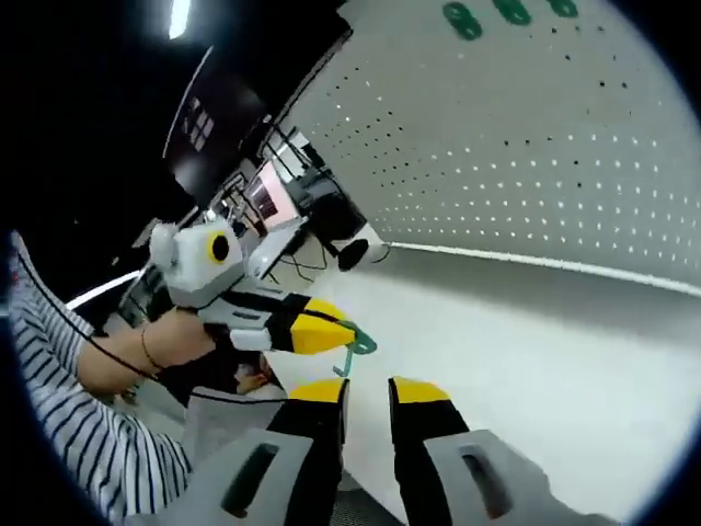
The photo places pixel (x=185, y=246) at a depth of 14.9 cm.
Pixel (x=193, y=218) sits 465.1 cm from the camera.
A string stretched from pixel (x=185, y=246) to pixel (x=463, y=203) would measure 33.4 cm.
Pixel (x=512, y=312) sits 25.2 cm from the camera.
